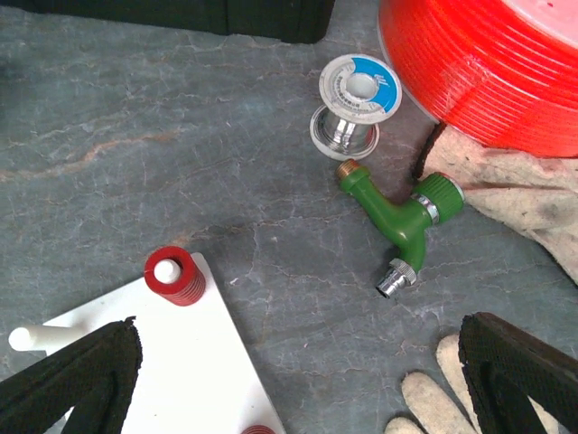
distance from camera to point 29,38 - 33.2 cm
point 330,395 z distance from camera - 25.1 cm
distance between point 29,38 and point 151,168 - 18.6 cm
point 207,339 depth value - 24.4 cm
